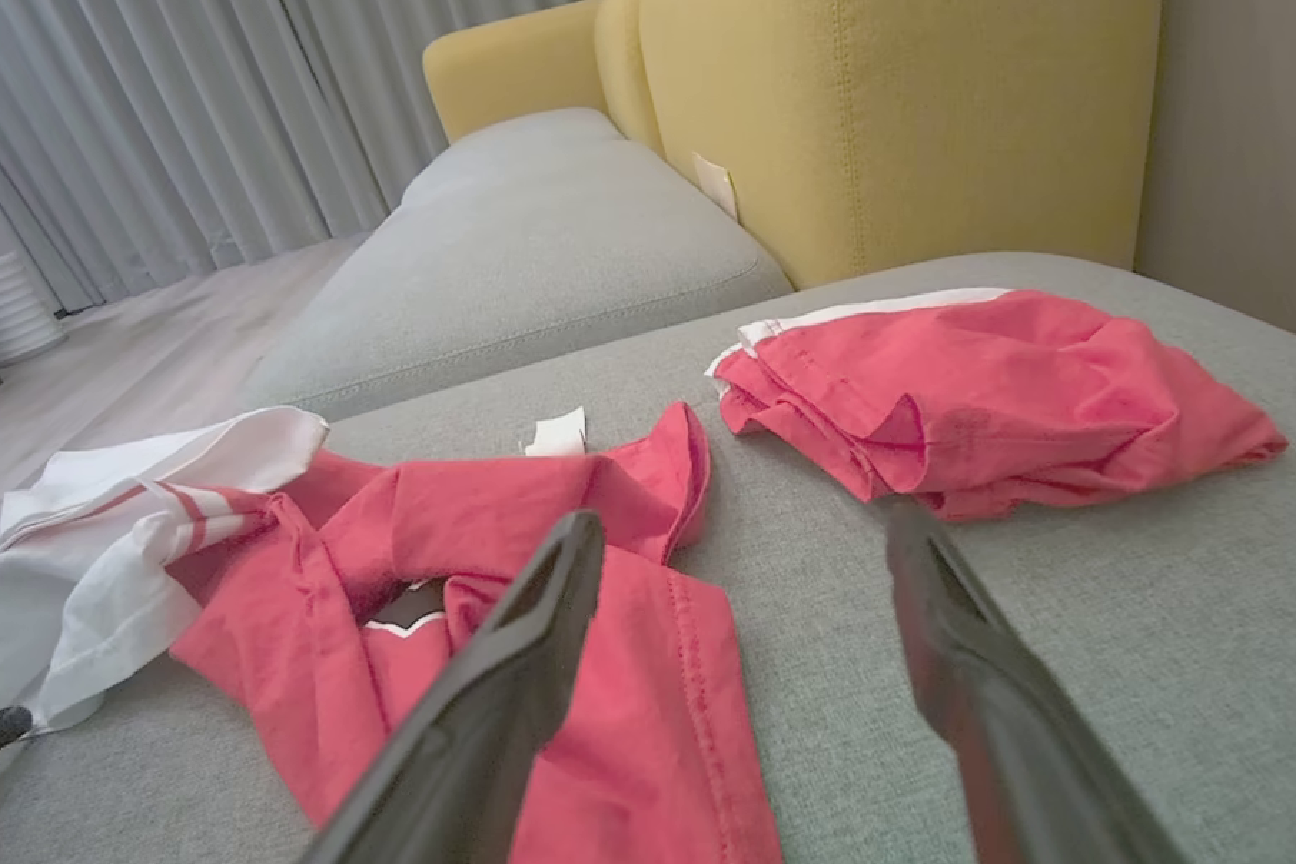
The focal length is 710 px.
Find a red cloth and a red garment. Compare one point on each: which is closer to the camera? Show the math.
Red cloth: pixel (984, 405), depth ≈ 22.8 cm
Red garment: pixel (648, 837), depth ≈ 16.6 cm
Compare the depths: 16.6 < 22.8
Closer to the camera: red garment
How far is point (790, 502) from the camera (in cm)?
27.2
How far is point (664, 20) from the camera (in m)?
1.113
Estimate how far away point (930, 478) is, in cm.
22.1
